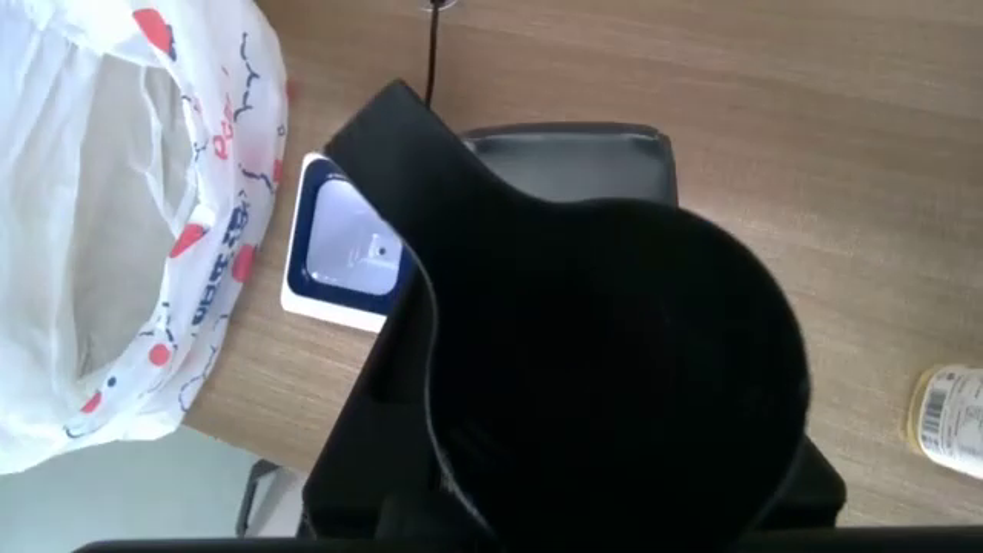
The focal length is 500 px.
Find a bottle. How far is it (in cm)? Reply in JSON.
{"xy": [951, 415], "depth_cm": 26.6}
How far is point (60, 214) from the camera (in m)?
0.40
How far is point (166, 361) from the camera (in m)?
0.35
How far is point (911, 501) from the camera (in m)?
0.28
